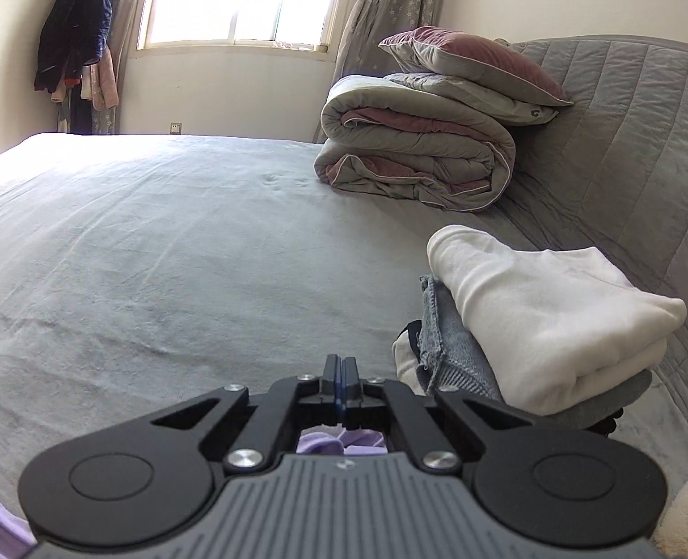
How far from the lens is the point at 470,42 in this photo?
0.586 metres

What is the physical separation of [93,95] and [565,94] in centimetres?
258.2

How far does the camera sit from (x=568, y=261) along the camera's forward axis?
249mm

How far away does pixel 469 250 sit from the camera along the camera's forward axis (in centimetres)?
23.3

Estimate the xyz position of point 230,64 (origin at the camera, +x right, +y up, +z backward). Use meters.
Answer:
(-0.765, 1.462, -1.821)

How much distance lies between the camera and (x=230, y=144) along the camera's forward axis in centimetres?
103.9

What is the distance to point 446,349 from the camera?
21.7cm

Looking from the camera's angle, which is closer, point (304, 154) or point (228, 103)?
point (304, 154)

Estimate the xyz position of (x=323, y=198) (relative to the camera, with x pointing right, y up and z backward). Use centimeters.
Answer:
(-4.3, 17.3, -69.7)

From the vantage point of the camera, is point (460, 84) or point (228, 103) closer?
point (460, 84)

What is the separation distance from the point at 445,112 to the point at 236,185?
51.4 centimetres

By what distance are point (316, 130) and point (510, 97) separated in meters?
1.625

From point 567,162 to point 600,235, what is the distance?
0.224 metres

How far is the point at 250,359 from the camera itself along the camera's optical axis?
301mm

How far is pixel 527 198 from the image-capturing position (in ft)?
2.502

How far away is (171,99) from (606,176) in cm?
245.2

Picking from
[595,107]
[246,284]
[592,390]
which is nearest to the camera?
[592,390]

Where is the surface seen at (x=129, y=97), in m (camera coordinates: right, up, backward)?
(-1.551, 1.324, -1.776)

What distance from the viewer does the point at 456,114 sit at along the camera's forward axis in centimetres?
69.1

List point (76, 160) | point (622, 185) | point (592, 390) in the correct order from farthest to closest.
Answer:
point (76, 160) > point (622, 185) > point (592, 390)

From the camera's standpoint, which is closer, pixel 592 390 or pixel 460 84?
pixel 592 390

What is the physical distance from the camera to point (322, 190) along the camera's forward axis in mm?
739

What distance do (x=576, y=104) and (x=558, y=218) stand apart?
0.344 metres
